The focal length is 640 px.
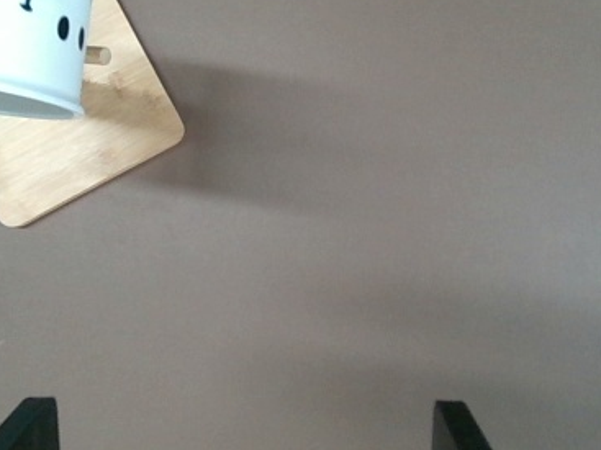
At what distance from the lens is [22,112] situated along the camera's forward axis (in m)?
0.286

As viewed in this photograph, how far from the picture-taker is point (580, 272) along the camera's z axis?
50.6cm

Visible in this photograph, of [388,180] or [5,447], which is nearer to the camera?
[5,447]

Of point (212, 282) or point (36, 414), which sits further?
point (212, 282)

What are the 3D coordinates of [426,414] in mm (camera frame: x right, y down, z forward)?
(98, 147, 502)

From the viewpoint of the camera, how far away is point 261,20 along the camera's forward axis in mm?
497

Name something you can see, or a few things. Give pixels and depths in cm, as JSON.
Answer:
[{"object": "wooden stand", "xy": [66, 133], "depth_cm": 48.5}]

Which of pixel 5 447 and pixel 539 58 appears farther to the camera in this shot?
pixel 539 58

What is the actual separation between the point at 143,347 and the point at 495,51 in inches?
14.30

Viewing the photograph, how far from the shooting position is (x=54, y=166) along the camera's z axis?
1.589 feet

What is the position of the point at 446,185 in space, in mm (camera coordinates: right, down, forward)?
(115, -31, 503)

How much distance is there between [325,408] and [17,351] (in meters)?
0.243

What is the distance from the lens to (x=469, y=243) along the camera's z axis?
503mm

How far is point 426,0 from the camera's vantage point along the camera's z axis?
502mm

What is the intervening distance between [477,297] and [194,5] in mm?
321

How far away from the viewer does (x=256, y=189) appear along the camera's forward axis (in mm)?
498

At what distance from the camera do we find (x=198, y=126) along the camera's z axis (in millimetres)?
496

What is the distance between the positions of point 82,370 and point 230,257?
14.4 cm
